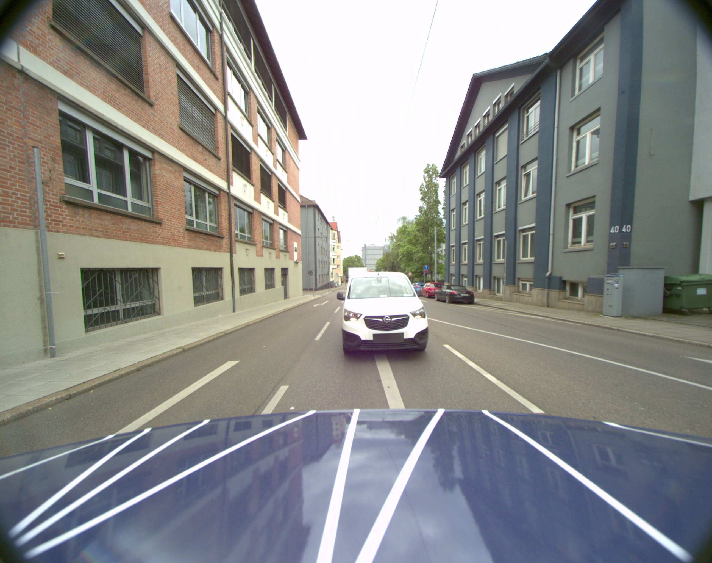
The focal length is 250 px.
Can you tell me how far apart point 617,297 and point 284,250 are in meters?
21.5

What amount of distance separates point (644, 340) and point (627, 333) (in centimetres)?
68

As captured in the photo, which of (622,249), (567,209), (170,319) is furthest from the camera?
(567,209)

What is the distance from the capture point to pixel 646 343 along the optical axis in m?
6.92

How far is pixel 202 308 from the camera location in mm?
10481

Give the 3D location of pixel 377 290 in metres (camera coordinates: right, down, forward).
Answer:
(0.47, 0.15, 5.94)

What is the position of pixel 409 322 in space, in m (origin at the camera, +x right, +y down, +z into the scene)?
(0.99, 0.73, 4.79)

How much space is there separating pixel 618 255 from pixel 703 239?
2897mm

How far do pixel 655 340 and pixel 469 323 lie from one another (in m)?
4.84

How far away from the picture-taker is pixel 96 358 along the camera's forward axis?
5.65 meters

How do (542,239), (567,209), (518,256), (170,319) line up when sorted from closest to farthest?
1. (170,319)
2. (567,209)
3. (542,239)
4. (518,256)

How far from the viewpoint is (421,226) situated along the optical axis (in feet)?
133

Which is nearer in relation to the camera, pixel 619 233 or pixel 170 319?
pixel 170 319

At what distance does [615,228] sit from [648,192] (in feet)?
5.71

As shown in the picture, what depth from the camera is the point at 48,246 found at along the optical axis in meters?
5.25

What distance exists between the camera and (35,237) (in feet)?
16.5

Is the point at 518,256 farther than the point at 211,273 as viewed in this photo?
Yes

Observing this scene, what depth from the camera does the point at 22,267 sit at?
482 cm

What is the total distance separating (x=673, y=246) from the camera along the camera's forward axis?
32.6 feet

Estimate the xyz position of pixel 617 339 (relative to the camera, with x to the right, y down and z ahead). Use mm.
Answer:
(7686, 1617, 7386)

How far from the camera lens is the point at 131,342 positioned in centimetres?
708

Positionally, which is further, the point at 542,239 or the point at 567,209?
the point at 542,239

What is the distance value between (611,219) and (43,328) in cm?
1788
